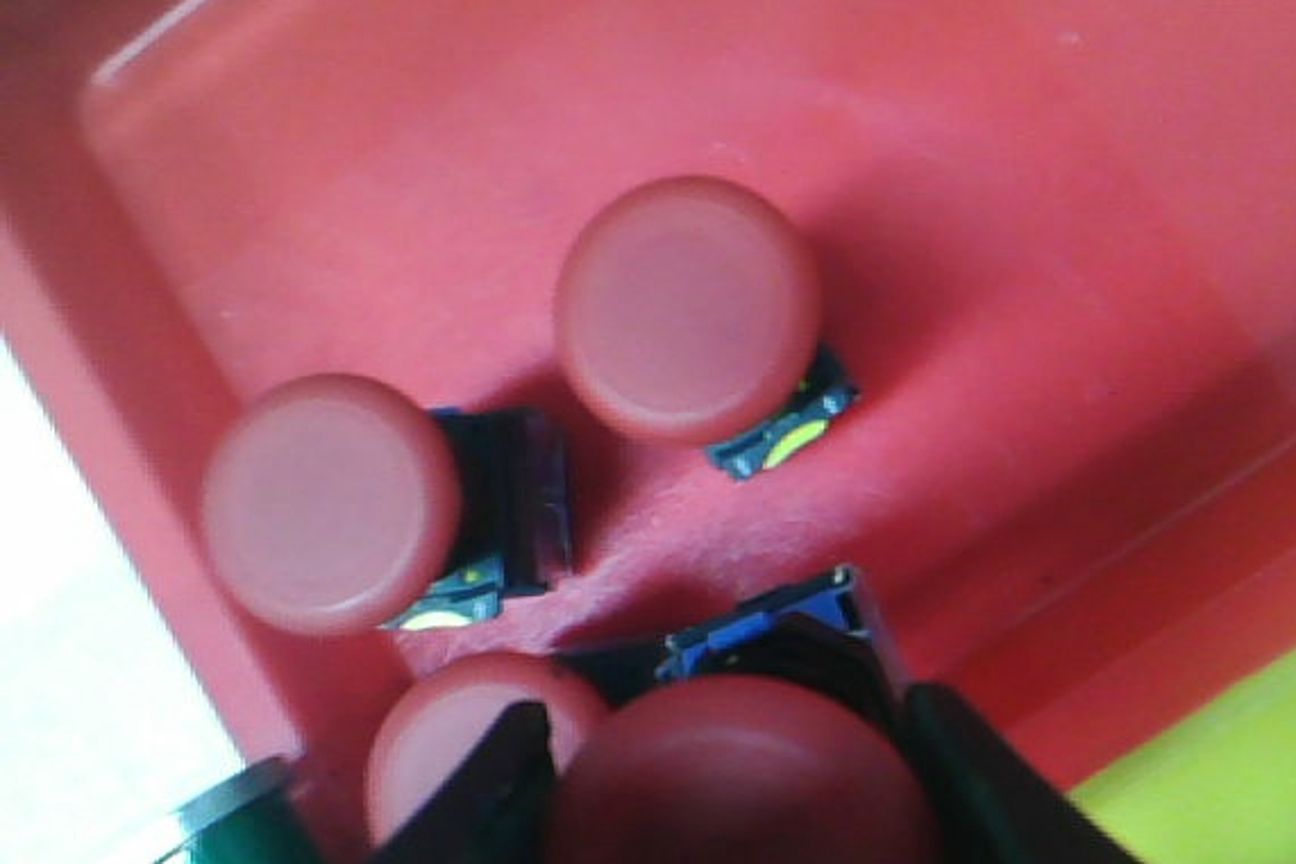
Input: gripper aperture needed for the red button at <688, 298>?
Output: 3.8 cm.
